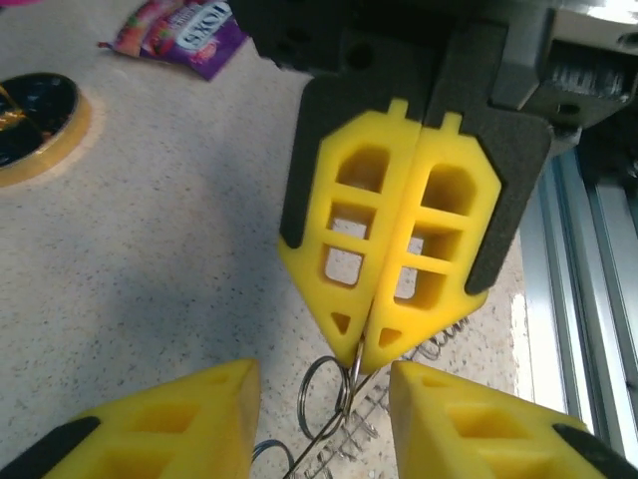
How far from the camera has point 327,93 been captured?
8.4cm

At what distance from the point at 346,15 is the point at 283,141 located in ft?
0.994

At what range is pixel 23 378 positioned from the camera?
0.922 ft

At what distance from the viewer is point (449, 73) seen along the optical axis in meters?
0.078

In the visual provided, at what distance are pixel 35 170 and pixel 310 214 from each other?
411 mm

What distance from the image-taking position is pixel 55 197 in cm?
37.1

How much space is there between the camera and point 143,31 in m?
0.455

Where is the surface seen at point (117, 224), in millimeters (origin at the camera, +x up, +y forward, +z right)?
(13, 347, -182)

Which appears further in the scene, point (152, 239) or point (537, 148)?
point (152, 239)

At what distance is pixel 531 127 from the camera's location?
79mm

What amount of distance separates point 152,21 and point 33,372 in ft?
1.310

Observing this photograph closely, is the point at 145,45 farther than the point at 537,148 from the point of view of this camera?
Yes

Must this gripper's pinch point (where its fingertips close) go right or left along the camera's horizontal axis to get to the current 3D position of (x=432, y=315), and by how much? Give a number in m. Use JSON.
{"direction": "right", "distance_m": 0.026}

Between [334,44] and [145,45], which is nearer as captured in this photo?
[334,44]

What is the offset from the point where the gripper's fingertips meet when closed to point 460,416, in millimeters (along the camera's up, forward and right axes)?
(1, -22, 25)

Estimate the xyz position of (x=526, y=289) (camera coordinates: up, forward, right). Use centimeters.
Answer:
(-3.7, 28.2, 15.2)

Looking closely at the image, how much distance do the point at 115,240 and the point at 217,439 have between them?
321 mm

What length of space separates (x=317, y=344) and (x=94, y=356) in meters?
0.166

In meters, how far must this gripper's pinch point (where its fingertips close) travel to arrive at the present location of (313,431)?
0.176

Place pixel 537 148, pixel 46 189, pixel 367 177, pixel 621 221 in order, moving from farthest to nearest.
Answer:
pixel 46 189
pixel 621 221
pixel 367 177
pixel 537 148

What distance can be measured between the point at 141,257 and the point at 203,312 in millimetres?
80

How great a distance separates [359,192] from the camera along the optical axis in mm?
87

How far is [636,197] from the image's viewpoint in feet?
1.017

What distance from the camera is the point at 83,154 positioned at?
398mm

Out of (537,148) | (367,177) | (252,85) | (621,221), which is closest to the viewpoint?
(537,148)

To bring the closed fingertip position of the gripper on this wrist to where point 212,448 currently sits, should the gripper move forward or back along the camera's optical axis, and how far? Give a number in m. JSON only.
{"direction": "back", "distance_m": 0.034}

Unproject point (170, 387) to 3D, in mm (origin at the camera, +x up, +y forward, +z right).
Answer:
(-29, 76, -29)
